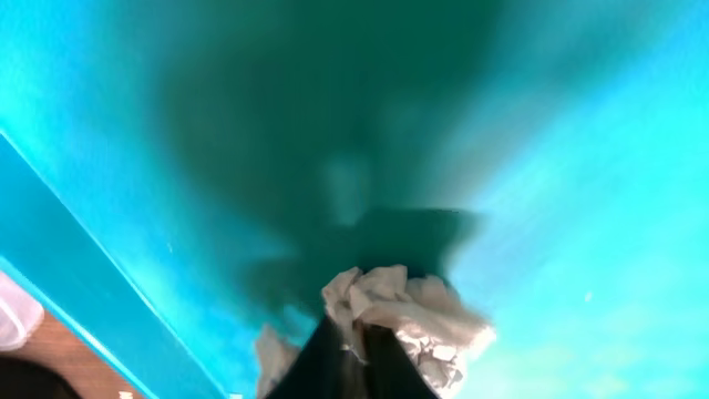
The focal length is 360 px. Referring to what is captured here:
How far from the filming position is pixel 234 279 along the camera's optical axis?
4.30 inches

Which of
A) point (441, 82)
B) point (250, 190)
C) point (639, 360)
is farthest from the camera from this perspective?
point (639, 360)

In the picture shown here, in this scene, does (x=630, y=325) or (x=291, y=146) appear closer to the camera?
(x=291, y=146)

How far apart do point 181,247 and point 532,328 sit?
10.5 cm

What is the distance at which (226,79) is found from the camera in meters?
0.071

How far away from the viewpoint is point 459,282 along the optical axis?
97 mm

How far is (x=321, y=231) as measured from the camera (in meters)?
0.092

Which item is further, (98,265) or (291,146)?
(98,265)

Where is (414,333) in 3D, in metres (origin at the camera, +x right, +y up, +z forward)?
(0.015, -0.033, 0.089)

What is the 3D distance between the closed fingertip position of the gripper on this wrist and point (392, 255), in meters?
0.022

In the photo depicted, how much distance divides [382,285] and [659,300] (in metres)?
0.072

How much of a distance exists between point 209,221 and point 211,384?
0.314 ft

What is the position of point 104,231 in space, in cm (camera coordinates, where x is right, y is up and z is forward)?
(-7.3, -0.9, 10.3)

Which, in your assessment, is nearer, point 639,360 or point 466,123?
point 466,123

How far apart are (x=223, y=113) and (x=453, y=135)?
4.8 cm

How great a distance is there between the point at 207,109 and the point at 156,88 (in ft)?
0.036

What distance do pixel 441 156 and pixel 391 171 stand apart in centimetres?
1.1

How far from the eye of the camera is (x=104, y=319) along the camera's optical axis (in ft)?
0.373

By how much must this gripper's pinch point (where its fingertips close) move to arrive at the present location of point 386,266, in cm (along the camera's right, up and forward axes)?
(0.9, 1.6, 0.2)

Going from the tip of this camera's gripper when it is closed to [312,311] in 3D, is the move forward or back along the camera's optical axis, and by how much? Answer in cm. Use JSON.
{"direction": "forward", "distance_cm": 1.8}

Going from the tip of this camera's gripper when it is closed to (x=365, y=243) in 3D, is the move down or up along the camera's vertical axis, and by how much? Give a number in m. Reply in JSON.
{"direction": "up", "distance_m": 0.023}

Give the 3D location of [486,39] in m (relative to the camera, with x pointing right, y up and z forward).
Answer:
(0.022, 0.027, 0.061)

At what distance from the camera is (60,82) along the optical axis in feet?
0.250

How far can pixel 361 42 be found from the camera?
6.4 centimetres

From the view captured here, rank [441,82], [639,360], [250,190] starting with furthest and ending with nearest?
[639,360], [250,190], [441,82]

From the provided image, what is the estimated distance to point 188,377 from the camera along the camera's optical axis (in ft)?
0.470

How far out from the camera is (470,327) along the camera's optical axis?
0.093 meters
